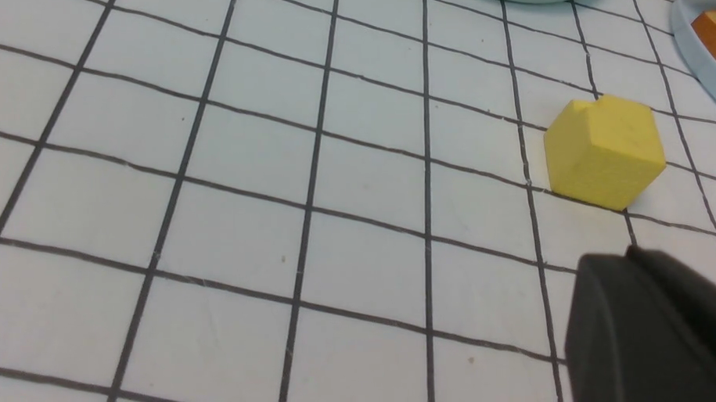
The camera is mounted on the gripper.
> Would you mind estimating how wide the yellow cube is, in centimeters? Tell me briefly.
A grasp on the yellow cube requires a jaw opening of about 5 centimetres.
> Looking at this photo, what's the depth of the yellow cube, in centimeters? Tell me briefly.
Measured from the camera, the yellow cube is 29 centimetres away.
